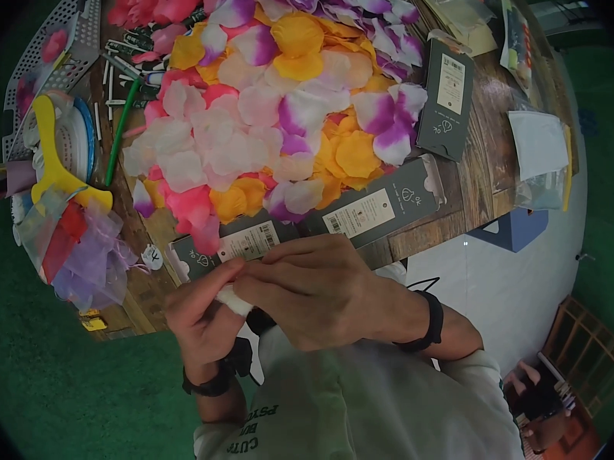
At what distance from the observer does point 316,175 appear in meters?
0.24

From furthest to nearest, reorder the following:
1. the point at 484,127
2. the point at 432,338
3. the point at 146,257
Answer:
the point at 146,257, the point at 484,127, the point at 432,338

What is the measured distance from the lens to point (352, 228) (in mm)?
251

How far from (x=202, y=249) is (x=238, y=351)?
0.431 ft

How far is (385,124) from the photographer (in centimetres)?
21.3

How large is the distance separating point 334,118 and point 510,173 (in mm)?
278

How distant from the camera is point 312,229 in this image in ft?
0.82

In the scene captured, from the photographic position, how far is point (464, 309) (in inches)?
48.58

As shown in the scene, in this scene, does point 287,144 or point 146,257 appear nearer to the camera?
point 287,144

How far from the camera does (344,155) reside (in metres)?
0.22

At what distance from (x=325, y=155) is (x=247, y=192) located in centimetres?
8.7

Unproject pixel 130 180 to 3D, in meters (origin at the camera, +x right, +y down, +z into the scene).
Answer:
(-0.231, -0.066, 0.241)

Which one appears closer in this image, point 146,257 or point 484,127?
point 484,127

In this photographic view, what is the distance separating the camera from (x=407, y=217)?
0.25 meters

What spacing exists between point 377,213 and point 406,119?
0.11 m

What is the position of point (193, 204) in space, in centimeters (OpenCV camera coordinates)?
(-11.6, -2.6, 22.1)

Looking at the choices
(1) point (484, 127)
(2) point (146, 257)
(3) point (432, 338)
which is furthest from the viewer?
(2) point (146, 257)

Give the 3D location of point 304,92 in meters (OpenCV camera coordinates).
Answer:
(-0.002, -0.121, 0.184)

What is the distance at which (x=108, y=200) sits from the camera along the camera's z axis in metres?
0.24

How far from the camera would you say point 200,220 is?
22.9 centimetres

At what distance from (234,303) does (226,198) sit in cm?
11.6

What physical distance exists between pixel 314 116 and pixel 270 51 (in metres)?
0.08
